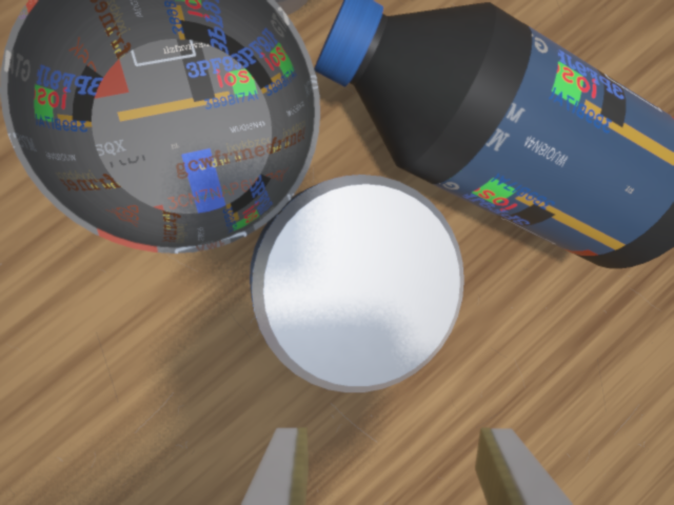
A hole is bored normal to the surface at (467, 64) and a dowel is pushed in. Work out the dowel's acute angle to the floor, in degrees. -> 56
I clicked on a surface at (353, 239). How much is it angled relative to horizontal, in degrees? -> 0
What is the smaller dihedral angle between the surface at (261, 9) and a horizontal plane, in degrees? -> 87
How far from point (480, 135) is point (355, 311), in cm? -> 7.6
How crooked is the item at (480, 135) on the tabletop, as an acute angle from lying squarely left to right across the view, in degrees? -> 23
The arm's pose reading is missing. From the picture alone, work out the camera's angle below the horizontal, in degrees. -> 76
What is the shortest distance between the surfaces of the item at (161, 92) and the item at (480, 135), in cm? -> 0.5
